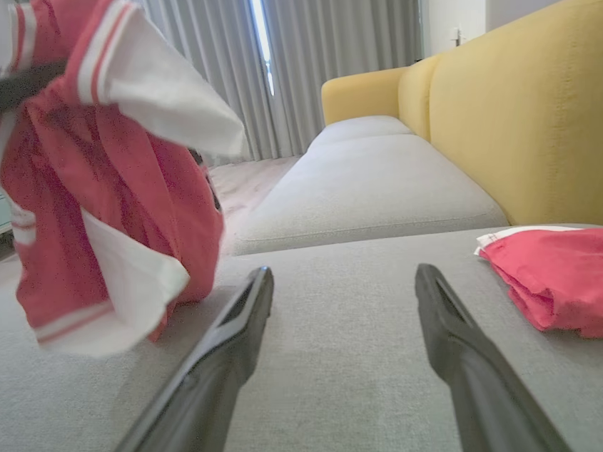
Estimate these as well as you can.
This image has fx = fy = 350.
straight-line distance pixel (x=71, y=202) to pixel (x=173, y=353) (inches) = 5.8
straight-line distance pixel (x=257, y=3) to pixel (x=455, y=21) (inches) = 83.0
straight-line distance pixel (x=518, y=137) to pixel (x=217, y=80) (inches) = 141.6
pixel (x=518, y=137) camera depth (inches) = 24.3
